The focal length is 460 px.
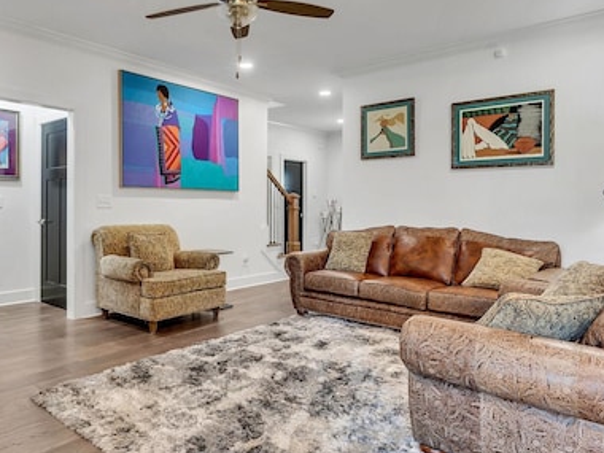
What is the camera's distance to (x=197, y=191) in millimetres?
5715

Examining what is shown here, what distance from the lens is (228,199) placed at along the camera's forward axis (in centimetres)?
620

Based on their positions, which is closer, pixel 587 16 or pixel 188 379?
pixel 188 379

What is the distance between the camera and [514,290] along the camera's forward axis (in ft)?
12.5

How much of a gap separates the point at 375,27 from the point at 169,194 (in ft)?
9.36

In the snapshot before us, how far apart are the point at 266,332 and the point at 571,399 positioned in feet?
8.77

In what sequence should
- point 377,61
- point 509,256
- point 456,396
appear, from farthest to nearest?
point 377,61 → point 509,256 → point 456,396

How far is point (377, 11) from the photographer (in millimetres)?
3993

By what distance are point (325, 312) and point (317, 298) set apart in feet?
0.52

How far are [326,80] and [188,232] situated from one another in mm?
2662

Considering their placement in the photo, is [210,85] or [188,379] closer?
[188,379]

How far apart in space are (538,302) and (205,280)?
3.08m

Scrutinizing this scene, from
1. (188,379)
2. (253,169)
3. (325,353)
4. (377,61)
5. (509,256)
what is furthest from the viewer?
(253,169)

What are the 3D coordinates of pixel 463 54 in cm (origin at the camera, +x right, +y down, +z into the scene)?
(163, -178, 502)

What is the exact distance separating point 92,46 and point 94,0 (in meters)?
1.04

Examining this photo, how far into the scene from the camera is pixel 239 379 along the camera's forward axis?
117 inches

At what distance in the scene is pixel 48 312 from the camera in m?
4.66

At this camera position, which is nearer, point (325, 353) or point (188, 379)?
point (188, 379)

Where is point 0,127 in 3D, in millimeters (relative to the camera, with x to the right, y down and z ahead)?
(-3368, -1102, 4764)

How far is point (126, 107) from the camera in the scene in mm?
4773

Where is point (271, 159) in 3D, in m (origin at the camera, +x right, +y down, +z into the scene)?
(-0.64, -1.29, 8.86)

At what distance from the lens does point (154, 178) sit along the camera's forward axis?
510cm

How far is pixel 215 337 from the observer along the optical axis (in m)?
3.93
